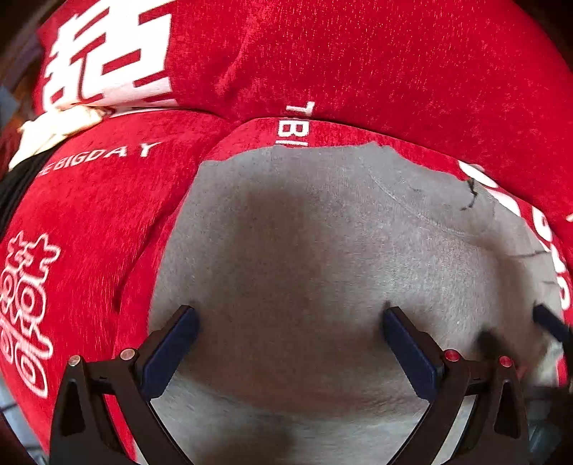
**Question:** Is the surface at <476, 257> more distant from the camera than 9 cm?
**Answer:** yes

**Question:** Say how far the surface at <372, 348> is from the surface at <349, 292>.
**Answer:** approx. 4 cm

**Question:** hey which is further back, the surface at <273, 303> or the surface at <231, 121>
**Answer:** the surface at <231, 121>

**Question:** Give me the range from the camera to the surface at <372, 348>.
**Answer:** approx. 11 cm

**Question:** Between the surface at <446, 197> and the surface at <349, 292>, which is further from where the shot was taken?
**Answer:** the surface at <446, 197>

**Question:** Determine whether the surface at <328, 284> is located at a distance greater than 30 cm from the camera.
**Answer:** no

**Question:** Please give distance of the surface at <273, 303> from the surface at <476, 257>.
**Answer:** approx. 17 cm

